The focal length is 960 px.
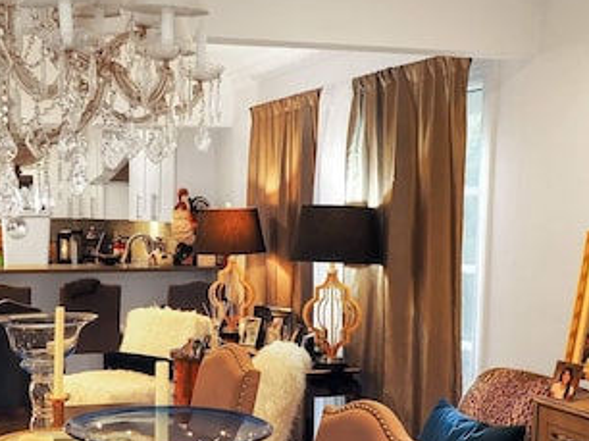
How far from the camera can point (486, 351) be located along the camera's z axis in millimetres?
4475

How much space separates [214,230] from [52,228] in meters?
3.23

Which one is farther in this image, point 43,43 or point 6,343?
point 6,343

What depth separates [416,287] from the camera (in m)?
4.81

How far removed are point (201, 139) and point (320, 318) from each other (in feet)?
10.9

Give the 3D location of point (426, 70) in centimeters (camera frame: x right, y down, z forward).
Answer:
(62, -71, 478)

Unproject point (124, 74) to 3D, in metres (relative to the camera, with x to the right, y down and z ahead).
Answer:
(-0.44, -0.38, 2.52)

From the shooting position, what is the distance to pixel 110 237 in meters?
8.69

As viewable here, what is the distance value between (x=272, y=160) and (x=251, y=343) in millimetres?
1612

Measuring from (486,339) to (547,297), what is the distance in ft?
1.58

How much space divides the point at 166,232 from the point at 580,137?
16.1 ft

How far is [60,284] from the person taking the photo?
7035 millimetres

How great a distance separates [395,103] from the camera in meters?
5.04

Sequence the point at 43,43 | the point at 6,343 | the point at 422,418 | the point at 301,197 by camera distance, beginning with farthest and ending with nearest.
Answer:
the point at 301,197 > the point at 422,418 > the point at 6,343 > the point at 43,43

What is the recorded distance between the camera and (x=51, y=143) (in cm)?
255

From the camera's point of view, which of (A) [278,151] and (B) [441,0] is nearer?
(B) [441,0]

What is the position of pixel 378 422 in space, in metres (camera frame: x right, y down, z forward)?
(0.18, 0.44, 2.10)

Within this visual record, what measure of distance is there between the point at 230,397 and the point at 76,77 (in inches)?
42.1

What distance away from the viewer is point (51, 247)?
8.49 m

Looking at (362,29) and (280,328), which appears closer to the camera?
(362,29)

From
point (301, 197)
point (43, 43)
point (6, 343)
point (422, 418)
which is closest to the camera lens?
point (43, 43)

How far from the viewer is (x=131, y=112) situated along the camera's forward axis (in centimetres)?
260

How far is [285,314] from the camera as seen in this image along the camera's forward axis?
17.9 feet
